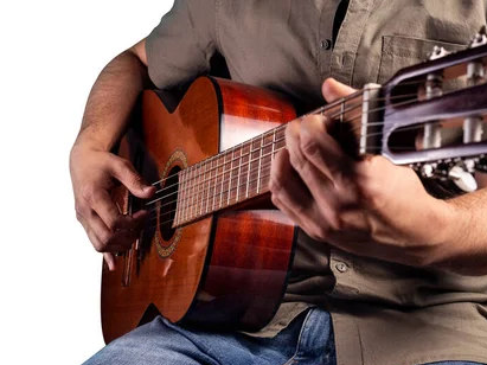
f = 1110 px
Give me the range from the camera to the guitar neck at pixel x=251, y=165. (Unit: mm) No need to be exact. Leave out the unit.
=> 975
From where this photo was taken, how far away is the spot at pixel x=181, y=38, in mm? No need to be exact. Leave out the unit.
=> 1301
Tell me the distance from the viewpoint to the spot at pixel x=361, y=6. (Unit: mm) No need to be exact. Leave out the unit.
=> 1069
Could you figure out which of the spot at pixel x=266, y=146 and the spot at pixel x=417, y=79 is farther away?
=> spot at pixel x=266, y=146
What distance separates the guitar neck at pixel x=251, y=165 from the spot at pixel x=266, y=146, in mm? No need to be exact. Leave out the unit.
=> 34
